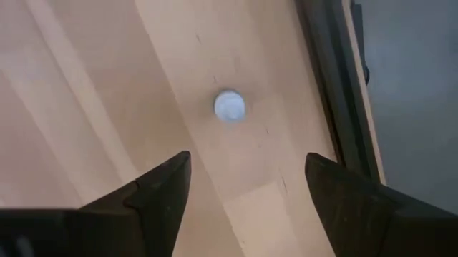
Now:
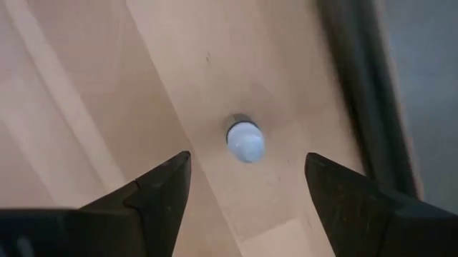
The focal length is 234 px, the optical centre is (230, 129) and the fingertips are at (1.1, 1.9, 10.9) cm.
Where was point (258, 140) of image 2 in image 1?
[240, 104]
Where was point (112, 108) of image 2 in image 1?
[113, 80]
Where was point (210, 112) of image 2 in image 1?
[200, 85]
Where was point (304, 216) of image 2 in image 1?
[280, 179]
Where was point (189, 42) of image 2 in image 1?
[182, 21]
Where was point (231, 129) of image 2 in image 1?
[217, 97]
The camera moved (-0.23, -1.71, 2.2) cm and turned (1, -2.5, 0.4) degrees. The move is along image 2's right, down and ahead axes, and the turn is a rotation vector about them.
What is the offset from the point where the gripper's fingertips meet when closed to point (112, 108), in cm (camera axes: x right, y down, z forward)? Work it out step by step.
In image 1: (113, 80)
Lens distortion: small
Without the rotation = (113, 80) rotated by (-1, 2.5, -0.4) degrees = (126, 86)
Disparity in y = 86 - 108 = -22 px
Pixels from centre = 86 - 129 = -43 px
Depth = (focal length * move down - pixels from centre * move ahead) / disparity = (234 * (-1.71) - (-43) * 2.2) / (-22) = (-400.14 - (-94.6)) / (-22) = -305.54 / (-22) = 13.9 cm
Right of the camera = (x - centre x) * depth / focal length = (112 - 230) * 13.9 / 234 = -7.0 cm
Down from the camera = (y - centre y) * depth / focal length = (108 - 129) * 13.9 / 234 = -1.2 cm
From the fingertips = (right, down, depth) - fingertips = (-7.0, -1.2, 13.9) - (1.1, 1.9, 10.9) = (-8.1, -3.1, 3.0) cm
Between the fingers? no
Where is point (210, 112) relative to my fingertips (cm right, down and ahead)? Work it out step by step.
In image 1: (200, 85)
Lens distortion: small
Without the rotation = (200, 85) rotated by (-1, 2.5, -0.4) degrees = (210, 90)
Disparity in y = 90 - 112 = -22 px
Pixels from centre = 90 - 129 = -39 px
Depth = (focal length * move down - pixels from centre * move ahead) / disparity = (234 * (-1.71) - (-39) * 2.2) / (-22) = (-400.14 - (-85.8)) / (-22) = -314.34 / (-22) = 14.3 cm
Right of the camera = (x - centre x) * depth / focal length = (210 - 230) * 14.3 / 234 = -1.2 cm
Down from the camera = (y - centre y) * depth / focal length = (112 - 129) * 14.3 / 234 = -1.0 cm
From the fingertips = (right, down, depth) - fingertips = (-1.2, -1.0, 14.3) - (1.1, 1.9, 10.9) = (-2.3, -2.9, 3.4) cm
Between the fingers? no
